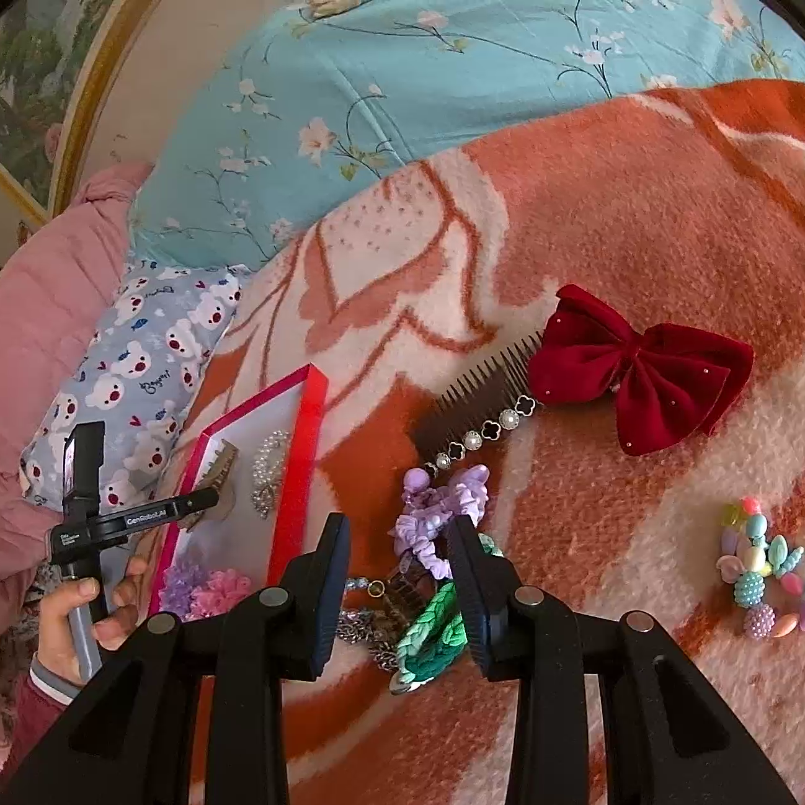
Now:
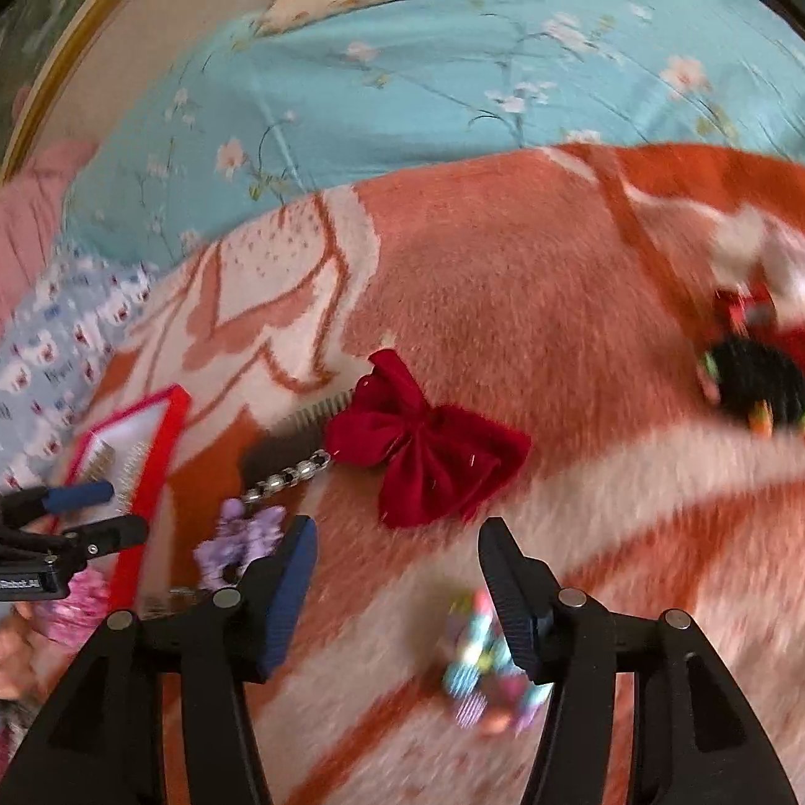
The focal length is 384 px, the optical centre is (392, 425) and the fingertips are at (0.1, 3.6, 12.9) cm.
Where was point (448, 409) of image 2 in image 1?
[664, 329]
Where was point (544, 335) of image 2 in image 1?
[711, 260]
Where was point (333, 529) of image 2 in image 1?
[562, 475]
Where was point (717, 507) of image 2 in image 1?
out of view
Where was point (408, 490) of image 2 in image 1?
[646, 415]
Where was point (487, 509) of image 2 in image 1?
[723, 422]
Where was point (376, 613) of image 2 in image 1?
[640, 550]
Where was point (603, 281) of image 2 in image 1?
[742, 208]
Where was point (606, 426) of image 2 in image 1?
[797, 332]
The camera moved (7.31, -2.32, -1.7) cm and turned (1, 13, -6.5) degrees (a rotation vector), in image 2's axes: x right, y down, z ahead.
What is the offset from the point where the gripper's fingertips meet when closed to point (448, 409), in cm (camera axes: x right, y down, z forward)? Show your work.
Same point in image 1: (664, 329)
Lens distortion: too large to triangulate
Estimated depth ~ 19.4 cm
Right of the camera = (x - centre x) * depth / focal length = (448 - 392) * 19.4 / 384 = 2.8 cm
Down from the camera = (y - centre y) * depth / focal length = (409 - 425) * 19.4 / 384 = -0.8 cm
Offset = (right, down, depth) - fingertips = (2.8, -0.8, 19.4) - (0.1, 3.6, 12.9) = (2.7, -4.4, 6.5) cm
Is that point where the fingertips would close? no
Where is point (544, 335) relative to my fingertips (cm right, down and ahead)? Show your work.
Same point in image 1: (711, 260)
Lens distortion: too large to triangulate
Estimated depth ~ 21.7 cm
Right of the camera ~ 9.3 cm
Down from the camera ~ -5.5 cm
Offset = (right, down, depth) - fingertips = (9.3, -5.5, 21.7) - (0.1, 3.6, 12.9) = (9.2, -9.1, 8.8) cm
Is that point where the fingertips would close? no
